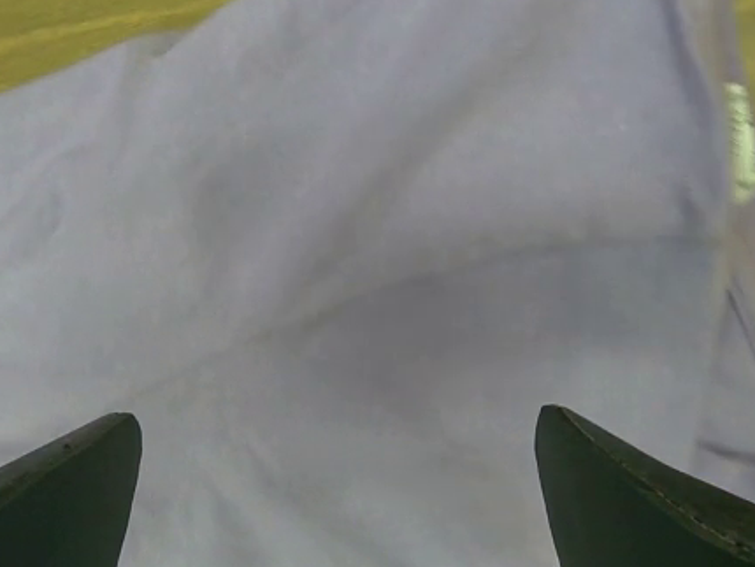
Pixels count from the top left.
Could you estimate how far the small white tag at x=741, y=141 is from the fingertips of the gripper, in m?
0.132 m
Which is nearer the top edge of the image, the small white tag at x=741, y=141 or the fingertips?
the small white tag at x=741, y=141
